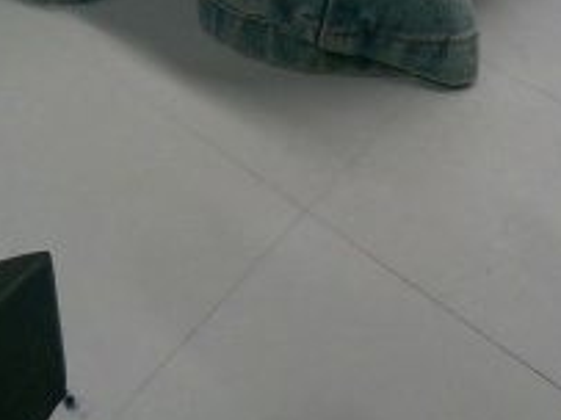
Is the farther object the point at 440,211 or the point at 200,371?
the point at 440,211

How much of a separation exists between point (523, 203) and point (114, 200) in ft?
0.462

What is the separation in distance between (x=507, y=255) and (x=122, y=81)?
159mm

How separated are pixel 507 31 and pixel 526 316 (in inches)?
4.68

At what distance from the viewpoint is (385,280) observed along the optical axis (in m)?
0.189

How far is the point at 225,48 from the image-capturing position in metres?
0.245

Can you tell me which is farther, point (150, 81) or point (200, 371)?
point (150, 81)

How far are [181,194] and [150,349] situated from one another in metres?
0.056

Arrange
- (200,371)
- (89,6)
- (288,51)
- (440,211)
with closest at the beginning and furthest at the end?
(200,371)
(440,211)
(288,51)
(89,6)

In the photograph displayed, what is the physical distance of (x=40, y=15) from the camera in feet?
0.869

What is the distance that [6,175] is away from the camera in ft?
0.734

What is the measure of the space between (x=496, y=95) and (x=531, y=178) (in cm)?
3.7

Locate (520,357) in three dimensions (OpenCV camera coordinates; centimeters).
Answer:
(7.1, 4.4, 17.3)

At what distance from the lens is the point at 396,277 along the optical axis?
7.45 inches

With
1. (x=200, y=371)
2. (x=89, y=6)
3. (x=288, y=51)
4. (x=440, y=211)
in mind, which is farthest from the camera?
(x=89, y=6)

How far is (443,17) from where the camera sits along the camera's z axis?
0.206m

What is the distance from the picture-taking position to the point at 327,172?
212 mm

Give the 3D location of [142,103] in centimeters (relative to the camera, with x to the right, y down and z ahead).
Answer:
(-5.3, -4.1, 23.5)

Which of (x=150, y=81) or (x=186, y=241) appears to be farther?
(x=150, y=81)

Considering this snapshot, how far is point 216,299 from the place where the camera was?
0.628 feet

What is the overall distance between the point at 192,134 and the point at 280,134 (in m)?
0.033

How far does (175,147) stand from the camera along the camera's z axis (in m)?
0.223

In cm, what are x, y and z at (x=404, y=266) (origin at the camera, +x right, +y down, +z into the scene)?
(4.0, 1.8, 19.1)
